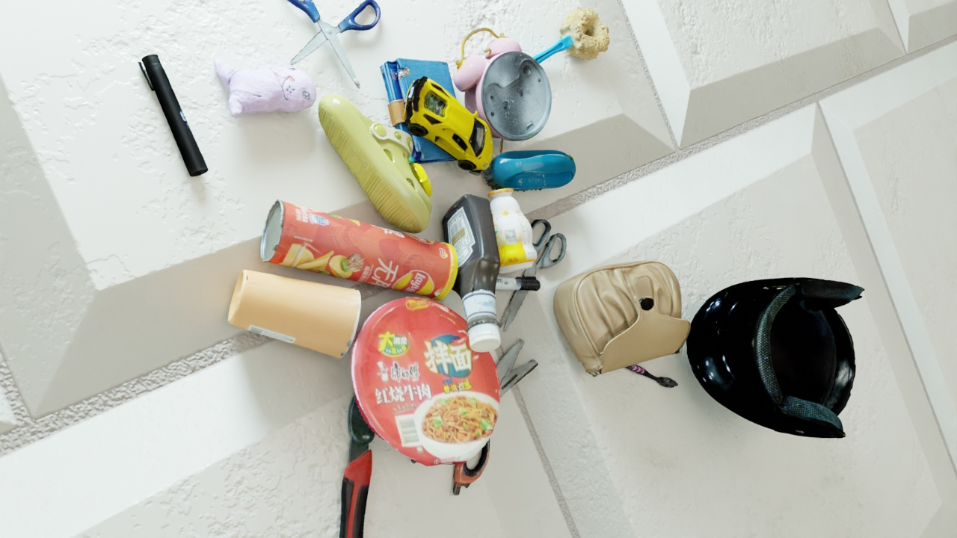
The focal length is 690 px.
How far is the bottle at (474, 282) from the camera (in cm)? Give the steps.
Edge pixels: (464, 194), (491, 351)
True size across the view ≈ 19.3 cm
Size in the image = sqrt((491 - 464)^2 + (351 - 194)^2) = 159 px
Depth = focal length * true size / size in the image = 690 * 19.3 / 159 = 83.8 cm
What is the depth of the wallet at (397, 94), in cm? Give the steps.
Edge pixels: (413, 59), (434, 162)
True size across the view ≈ 13.6 cm
Size in the image = sqrt((434 - 413)^2 + (162 - 59)^2) = 105 px
Depth = focal length * true size / size in the image = 690 * 13.6 / 105 = 89.4 cm
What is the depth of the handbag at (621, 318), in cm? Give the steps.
Edge pixels: (558, 327), (681, 292)
True size across the view ≈ 18.1 cm
Size in the image = sqrt((681 - 558)^2 + (327 - 292)^2) = 128 px
Depth = focal length * true size / size in the image = 690 * 18.1 / 128 = 97.6 cm
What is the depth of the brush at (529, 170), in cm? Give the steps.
Edge pixels: (482, 172), (576, 168)
True size across the view ≈ 12.9 cm
Size in the image = sqrt((576 - 482)^2 + (172 - 168)^2) = 94 px
Depth = focal length * true size / size in the image = 690 * 12.9 / 94 = 94.7 cm
